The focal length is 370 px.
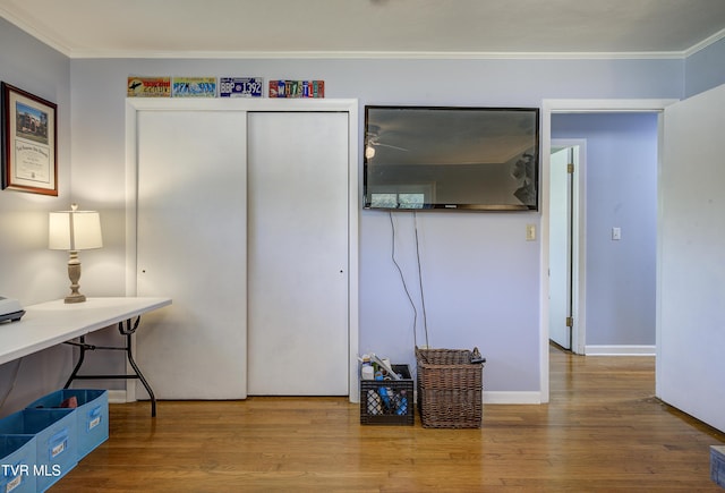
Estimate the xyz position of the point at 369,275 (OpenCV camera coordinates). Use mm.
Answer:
(50, 202, 2531)

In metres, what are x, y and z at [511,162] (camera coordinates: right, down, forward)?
(0.99, -0.56, 2.46)

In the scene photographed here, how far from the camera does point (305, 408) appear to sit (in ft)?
7.95

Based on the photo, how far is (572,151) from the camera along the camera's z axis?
361cm

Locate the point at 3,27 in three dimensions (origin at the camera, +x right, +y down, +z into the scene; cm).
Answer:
(-197, -120, 203)

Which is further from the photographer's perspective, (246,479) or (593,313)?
(593,313)

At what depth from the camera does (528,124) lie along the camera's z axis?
8.06 ft

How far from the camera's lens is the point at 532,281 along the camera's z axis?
2.53 metres

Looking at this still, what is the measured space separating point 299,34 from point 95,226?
170 centimetres

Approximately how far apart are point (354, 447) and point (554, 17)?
8.61 ft

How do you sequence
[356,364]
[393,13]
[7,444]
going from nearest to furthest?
[7,444]
[393,13]
[356,364]

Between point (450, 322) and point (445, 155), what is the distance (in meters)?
1.12

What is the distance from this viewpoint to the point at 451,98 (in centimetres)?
249

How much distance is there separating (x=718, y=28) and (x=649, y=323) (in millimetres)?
2497

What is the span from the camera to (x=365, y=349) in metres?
2.53

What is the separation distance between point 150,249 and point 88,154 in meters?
0.76

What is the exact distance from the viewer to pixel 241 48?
8.00ft

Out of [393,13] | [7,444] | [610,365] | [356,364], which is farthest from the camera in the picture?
[610,365]

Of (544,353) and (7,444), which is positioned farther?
(544,353)

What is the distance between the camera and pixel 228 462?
1.84m

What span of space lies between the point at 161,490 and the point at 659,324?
3119 millimetres

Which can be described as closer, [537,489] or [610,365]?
[537,489]

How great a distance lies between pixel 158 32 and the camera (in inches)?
89.0
